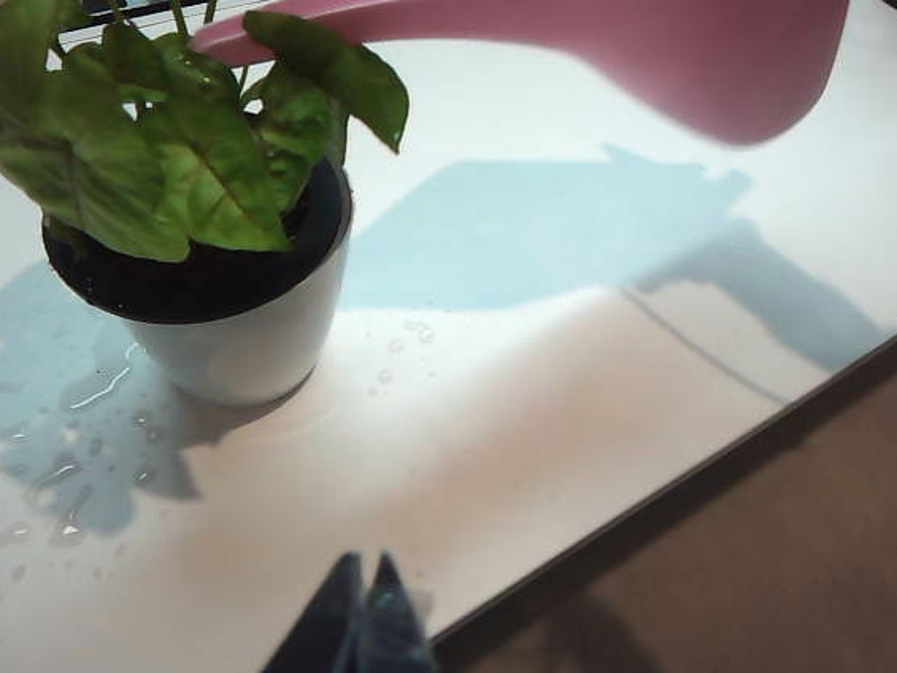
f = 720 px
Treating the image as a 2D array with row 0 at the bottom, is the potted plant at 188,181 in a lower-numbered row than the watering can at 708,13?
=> yes
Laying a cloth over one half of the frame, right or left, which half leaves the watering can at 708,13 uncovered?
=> left
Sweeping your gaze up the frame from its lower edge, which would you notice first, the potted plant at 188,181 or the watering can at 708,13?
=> the potted plant
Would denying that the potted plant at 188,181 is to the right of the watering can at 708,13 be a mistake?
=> no
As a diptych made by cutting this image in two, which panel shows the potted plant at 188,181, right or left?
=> left
